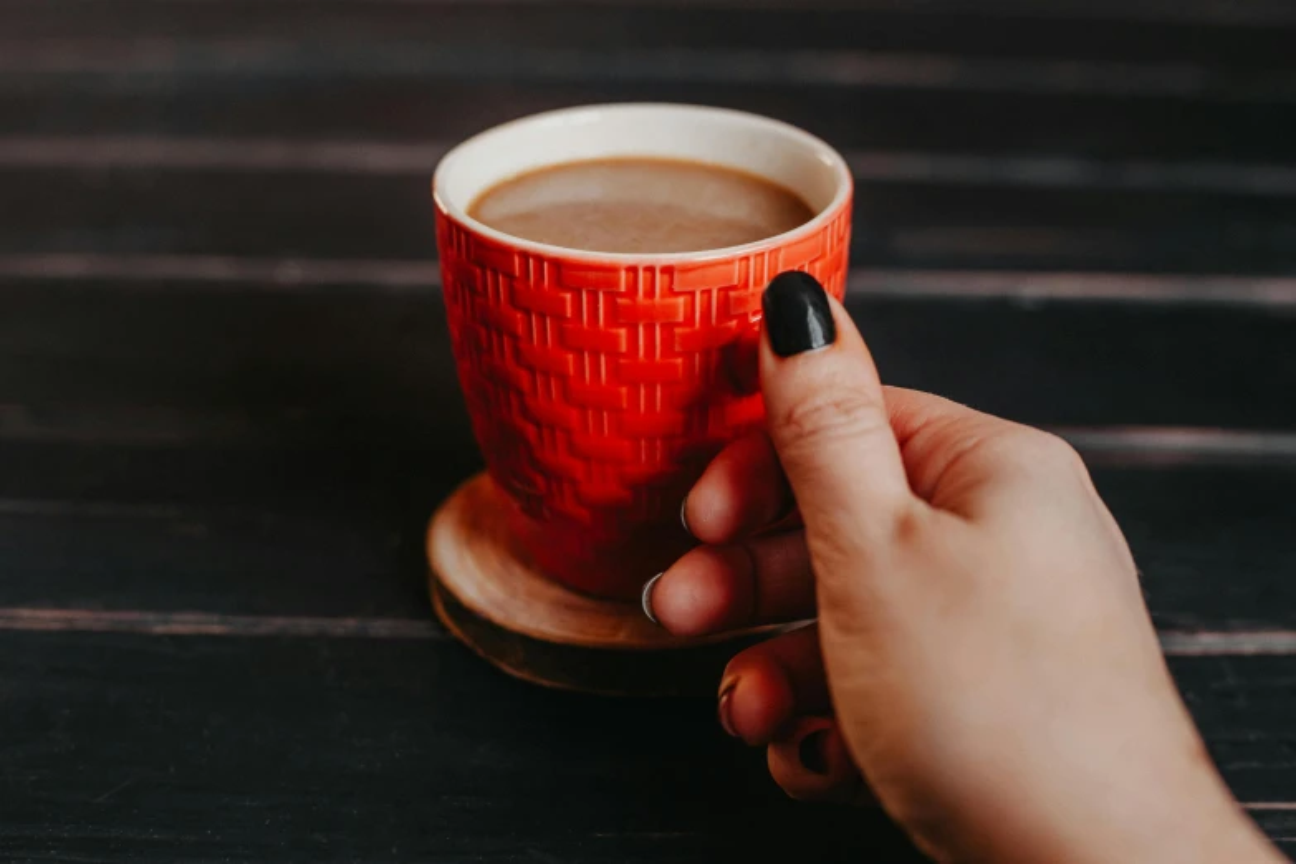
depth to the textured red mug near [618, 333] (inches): 13.8
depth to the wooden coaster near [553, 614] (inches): 15.3
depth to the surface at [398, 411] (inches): 19.2
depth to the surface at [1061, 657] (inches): 12.3
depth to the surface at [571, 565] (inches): 15.5
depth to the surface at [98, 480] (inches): 17.8
